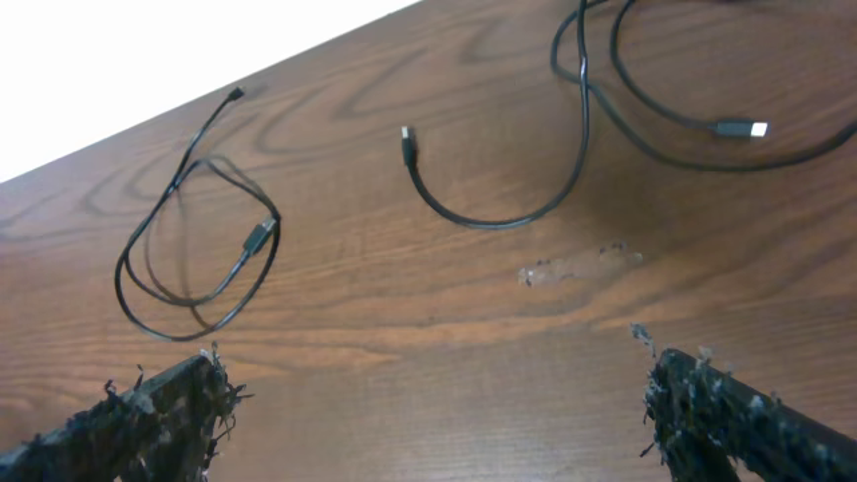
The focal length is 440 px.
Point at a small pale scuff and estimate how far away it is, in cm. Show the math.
Position in the image: (576, 268)
Edges: (518, 281), (638, 251)
Span in pixels = √((638 − 518)² + (281 − 251)²) = 124 px
True span ≈ 8.2 cm
Distance = focal length × true span ÷ span in pixels = 440 × 8.2 ÷ 124 = 29.1 cm
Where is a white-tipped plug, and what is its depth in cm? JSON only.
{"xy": [743, 130], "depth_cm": 28.1}
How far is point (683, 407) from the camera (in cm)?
8.2
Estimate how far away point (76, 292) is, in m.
0.511
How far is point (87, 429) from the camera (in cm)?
6.5
